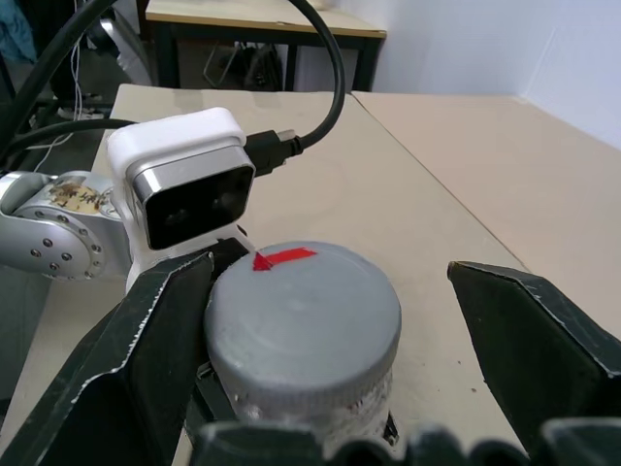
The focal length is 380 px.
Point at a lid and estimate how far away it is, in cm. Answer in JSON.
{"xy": [303, 316], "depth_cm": 8.6}
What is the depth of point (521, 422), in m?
0.074
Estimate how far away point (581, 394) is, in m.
0.060
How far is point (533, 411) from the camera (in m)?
0.071
